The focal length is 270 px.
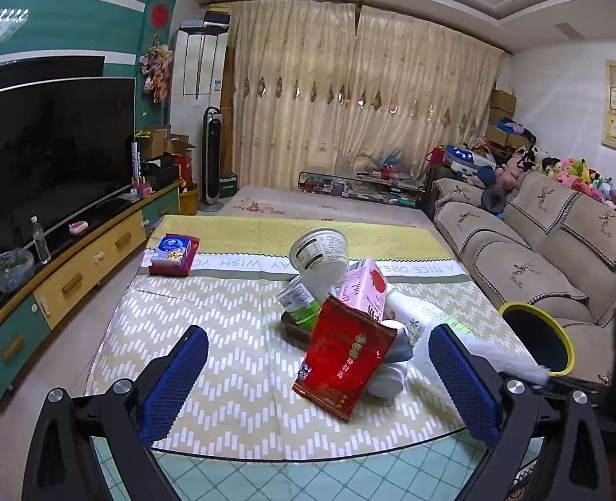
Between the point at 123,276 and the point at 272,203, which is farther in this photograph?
the point at 272,203

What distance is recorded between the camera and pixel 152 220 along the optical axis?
6.016 ft

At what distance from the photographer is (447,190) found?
2146mm

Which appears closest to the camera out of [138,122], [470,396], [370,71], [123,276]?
[470,396]

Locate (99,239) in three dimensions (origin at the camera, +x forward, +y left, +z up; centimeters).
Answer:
(127.9, 124.2, 7.1)

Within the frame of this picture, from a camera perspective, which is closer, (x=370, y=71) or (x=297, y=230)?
(x=297, y=230)

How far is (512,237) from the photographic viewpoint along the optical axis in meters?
1.558

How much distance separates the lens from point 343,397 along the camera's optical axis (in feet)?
0.810

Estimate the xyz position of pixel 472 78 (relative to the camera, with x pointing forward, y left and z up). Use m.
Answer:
(2.233, -1.862, 1.980)

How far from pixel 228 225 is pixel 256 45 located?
2.866m

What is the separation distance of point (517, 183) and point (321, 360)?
2615 millimetres

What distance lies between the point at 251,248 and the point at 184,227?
0.521ft

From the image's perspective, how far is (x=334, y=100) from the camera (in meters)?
2.682

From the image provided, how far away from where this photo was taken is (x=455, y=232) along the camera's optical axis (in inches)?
72.18

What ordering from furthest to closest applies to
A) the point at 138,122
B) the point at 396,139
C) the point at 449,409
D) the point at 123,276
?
the point at 396,139 → the point at 138,122 → the point at 123,276 → the point at 449,409

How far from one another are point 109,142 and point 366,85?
2.534m

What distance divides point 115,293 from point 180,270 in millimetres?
1377

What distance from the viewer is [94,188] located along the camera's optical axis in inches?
56.82

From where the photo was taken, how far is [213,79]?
2.204 metres

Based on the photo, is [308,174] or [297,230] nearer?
[297,230]

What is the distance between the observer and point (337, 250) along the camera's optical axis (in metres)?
0.410

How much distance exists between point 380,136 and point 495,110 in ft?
4.812

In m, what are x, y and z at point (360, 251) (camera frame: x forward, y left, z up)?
(0.556, -0.107, -0.002)
